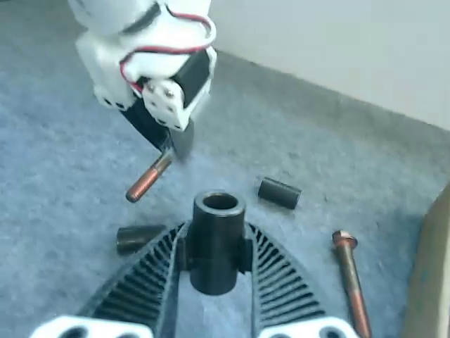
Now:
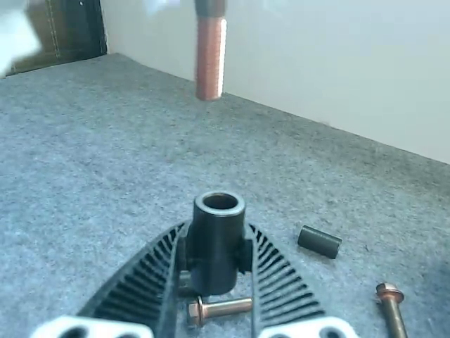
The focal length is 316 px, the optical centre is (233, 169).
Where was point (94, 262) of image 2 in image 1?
[42, 220]
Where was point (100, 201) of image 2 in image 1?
[48, 156]
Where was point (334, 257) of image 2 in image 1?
[293, 207]
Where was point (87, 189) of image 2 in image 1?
[33, 144]
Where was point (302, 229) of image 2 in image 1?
[263, 181]
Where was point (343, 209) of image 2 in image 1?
[305, 161]
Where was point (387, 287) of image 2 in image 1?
[342, 234]
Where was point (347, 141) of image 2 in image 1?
[313, 93]
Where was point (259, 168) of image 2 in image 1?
[222, 121]
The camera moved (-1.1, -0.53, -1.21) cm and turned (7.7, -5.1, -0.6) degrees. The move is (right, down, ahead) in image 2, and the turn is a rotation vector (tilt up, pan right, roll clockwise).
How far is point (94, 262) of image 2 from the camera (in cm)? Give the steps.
In image 1: (42, 220)
Lens distortion: small
Without the rotation = (42, 220) rotated by (-7.7, 5.1, 0.6) degrees = (73, 259)
Disparity in x = 73 − 94 = -21 px
Pixels from centre = 73 − 233 = -160 px
Depth = (focal length × move right − pixels from centre × move ahead) / disparity = (316 × (-1.1) − (-160) × (-1.21)) / (-21) = (-347.6 − 193.6) / (-21) = -541.2 / (-21) = 25.8 cm
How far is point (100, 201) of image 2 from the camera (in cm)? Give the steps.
In image 1: (48, 156)
Lens distortion: small
Without the rotation = (48, 156) rotated by (-7.7, 5.1, 0.6) degrees = (83, 196)
Disparity in x = 83 − 100 = -17 px
Pixels from centre = 83 − 233 = -150 px
Depth = (focal length × move right − pixels from centre × move ahead) / disparity = (316 × (-1.1) − (-150) × (-1.21)) / (-17) = (-347.6 − 181.5) / (-17) = -529.1 / (-17) = 31.1 cm
